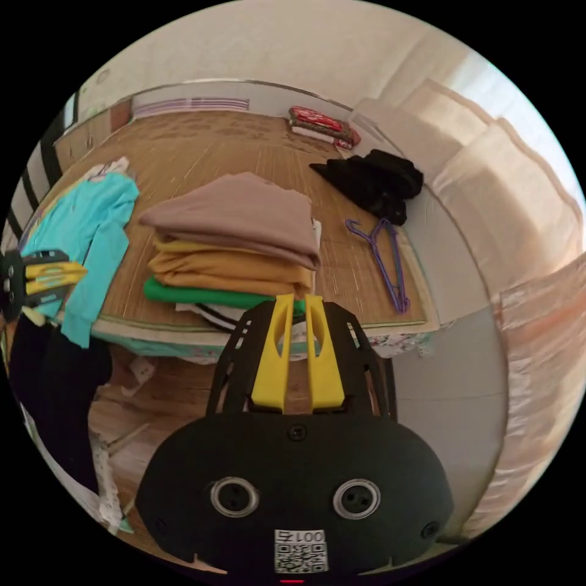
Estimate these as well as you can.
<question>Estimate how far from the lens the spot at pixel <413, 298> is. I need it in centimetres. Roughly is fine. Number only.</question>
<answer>50</answer>
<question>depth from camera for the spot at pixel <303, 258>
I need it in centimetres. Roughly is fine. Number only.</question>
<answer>24</answer>
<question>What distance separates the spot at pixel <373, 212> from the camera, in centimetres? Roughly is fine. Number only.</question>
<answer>61</answer>
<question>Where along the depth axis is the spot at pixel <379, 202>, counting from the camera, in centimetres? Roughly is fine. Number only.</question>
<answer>58</answer>
